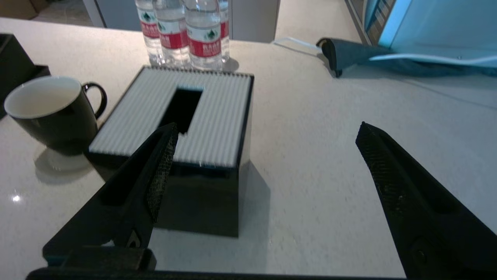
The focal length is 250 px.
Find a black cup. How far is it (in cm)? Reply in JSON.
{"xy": [47, 105], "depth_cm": 37.2}
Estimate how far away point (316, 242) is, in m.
0.310
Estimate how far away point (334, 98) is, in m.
0.496
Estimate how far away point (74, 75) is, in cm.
53.0
